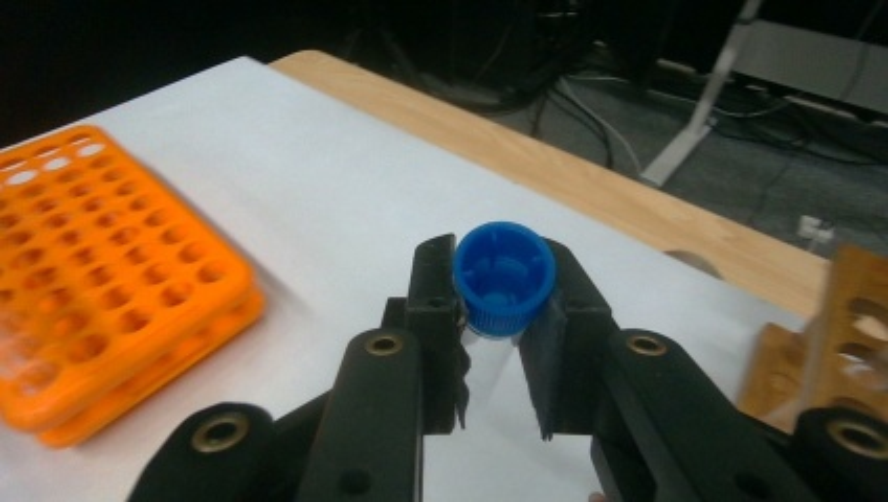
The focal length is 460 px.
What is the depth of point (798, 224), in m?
1.271
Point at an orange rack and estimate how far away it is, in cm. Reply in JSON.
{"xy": [130, 293], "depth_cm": 25.0}
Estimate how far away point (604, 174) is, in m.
0.436
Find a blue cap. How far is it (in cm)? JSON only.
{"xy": [503, 262], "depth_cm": 9.1}
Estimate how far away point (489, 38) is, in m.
1.441
